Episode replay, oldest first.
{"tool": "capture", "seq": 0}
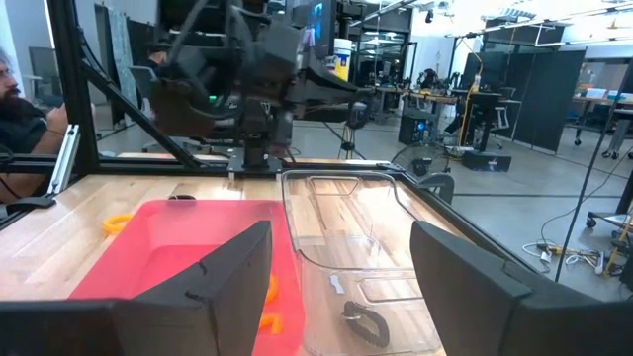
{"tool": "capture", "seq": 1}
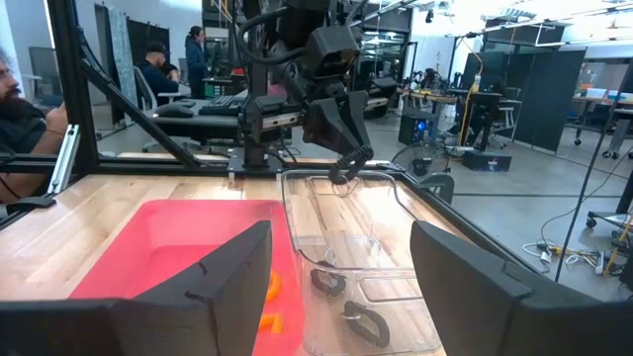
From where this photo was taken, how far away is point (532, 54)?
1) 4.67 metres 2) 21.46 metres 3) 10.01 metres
1)
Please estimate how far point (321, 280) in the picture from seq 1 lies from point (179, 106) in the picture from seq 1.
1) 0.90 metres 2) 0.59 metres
1)
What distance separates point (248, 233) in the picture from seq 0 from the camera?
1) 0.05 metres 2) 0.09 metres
2)
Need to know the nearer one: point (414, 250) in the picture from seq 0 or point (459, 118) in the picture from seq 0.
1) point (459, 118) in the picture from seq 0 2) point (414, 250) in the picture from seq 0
2)
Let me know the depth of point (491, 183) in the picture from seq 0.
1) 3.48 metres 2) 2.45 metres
1)
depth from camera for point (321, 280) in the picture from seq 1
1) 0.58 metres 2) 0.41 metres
2)
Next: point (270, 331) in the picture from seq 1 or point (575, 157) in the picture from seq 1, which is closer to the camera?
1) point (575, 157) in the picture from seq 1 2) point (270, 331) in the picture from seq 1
2)
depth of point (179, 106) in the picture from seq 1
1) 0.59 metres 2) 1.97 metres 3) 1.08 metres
3)
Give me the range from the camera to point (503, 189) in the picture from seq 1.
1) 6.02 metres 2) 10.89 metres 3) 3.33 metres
3)
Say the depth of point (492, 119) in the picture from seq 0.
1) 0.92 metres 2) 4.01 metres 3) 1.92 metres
2)
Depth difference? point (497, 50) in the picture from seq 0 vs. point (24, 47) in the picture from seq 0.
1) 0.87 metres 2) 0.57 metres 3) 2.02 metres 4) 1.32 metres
4)
